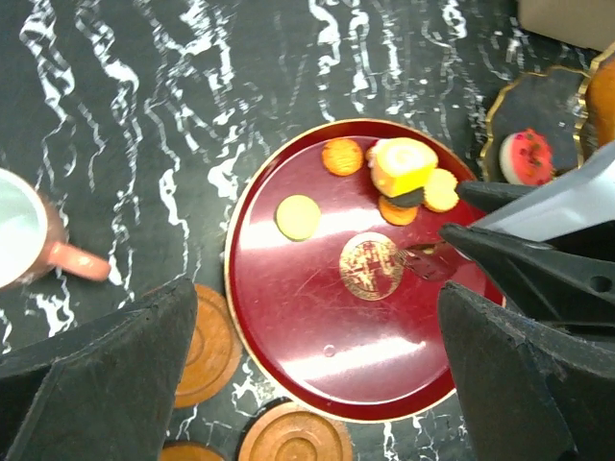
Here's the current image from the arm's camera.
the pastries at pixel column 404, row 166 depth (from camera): 0.402 m
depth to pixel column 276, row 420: 0.385 m
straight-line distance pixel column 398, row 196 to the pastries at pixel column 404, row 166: 0.036 m
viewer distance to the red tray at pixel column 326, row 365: 0.409 m
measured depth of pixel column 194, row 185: 0.403 m
